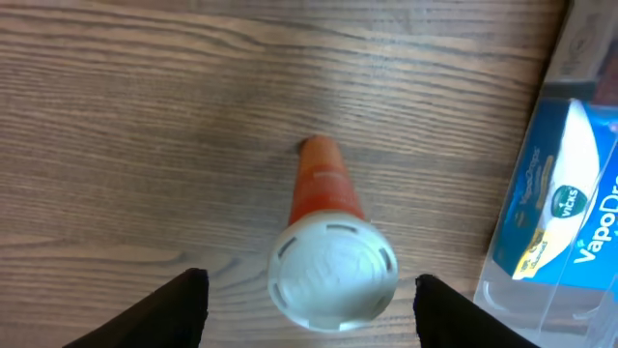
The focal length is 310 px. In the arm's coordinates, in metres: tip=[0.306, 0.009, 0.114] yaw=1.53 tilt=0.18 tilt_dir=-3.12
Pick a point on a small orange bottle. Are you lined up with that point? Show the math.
Small orange bottle: at (327, 232)
Spot straight below the gripper: (307, 286)
Error right in the image ~ 0.005 m
Error up in the image ~ 0.023 m
Image right, in the arm's axes = (cos(yaw), sin(yaw)) = (cos(1.53), sin(1.53)) = (0.041, 0.999)
Image up, in the arm's axes = (-sin(yaw), cos(yaw)) = (-0.999, 0.041)
Move = error right * image right + error up * image up = 0.005 * (0.041, 0.999) + 0.023 * (-0.999, 0.041) = (-0.023, 0.006) m
Goal = tip + move = (0.306, 0.009) + (-0.023, 0.006) = (0.283, 0.015) m
Distance to move = sqrt((-0.023)**2 + 0.006**2) = 0.024 m
Lined up (within 0.02 m)? 0.024 >= 0.02, so no
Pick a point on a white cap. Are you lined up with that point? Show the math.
White cap: at (330, 271)
Spot straight below the gripper: (307, 286)
Error right in the image ~ 0.007 m
Error up in the image ~ 0.012 m
Image right, in the arm's axes = (cos(yaw), sin(yaw)) = (cos(1.53), sin(1.53)) = (0.041, 0.999)
Image up, in the arm's axes = (-sin(yaw), cos(yaw)) = (-0.999, 0.041)
Move = error right * image right + error up * image up = 0.007 * (0.041, 0.999) + 0.012 * (-0.999, 0.041) = (-0.012, 0.007) m
Goal = tip + move = (0.306, 0.009) + (-0.012, 0.007) = (0.294, 0.016) m
Distance to move = sqrt((-0.012)**2 + 0.007**2) = 0.014 m
Lined up (within 0.02 m)? 0.014 < 0.02, so yes
